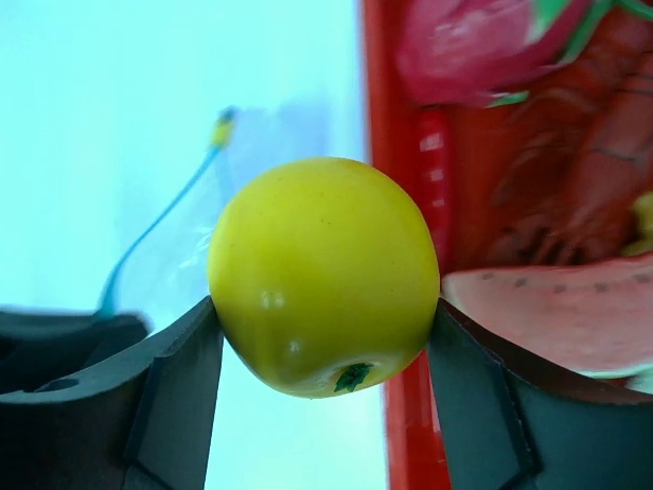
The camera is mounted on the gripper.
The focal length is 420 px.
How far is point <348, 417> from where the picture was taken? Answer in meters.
0.359
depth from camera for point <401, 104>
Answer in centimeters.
28.5
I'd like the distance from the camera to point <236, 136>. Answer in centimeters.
40.5
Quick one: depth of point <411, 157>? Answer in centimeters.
29.6
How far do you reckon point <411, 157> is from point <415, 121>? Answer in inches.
1.0
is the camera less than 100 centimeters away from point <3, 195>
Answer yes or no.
yes
